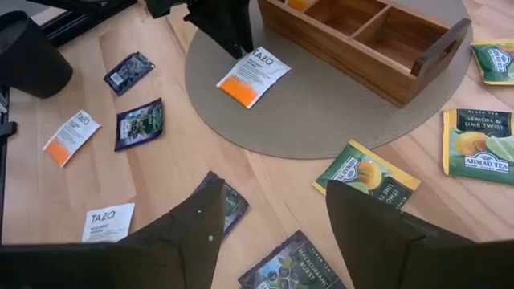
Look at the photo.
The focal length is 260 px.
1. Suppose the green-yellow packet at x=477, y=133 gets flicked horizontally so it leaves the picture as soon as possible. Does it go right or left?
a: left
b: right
b
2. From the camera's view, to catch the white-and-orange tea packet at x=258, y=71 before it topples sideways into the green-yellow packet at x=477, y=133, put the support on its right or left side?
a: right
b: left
a
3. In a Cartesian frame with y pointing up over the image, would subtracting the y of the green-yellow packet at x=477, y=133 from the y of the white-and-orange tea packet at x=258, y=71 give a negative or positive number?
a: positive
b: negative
a
